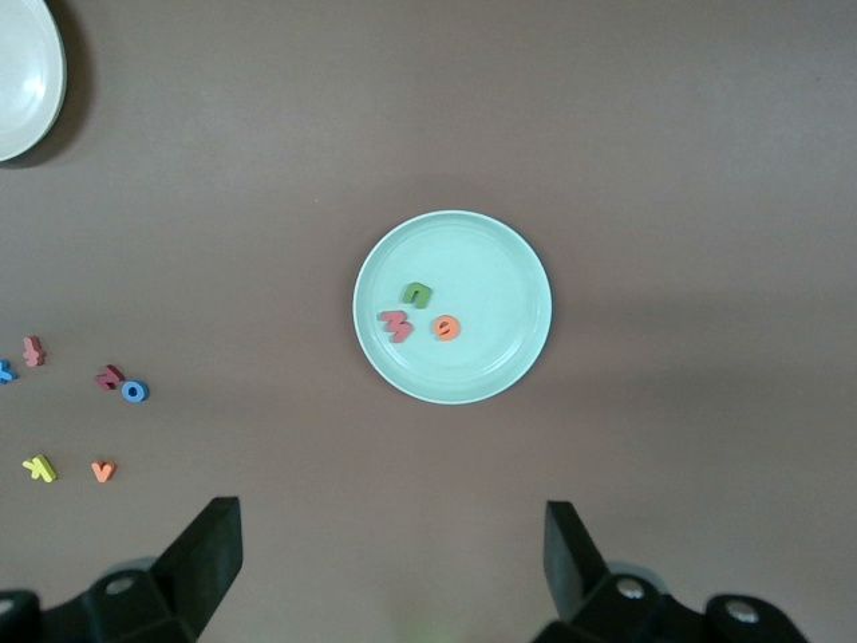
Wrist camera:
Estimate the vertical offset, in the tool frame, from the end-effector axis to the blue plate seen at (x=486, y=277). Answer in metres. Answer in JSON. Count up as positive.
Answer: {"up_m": 0.063}
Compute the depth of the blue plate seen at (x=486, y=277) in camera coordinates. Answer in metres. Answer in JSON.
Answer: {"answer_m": 0.529}
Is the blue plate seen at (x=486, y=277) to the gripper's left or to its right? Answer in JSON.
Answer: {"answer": "right"}
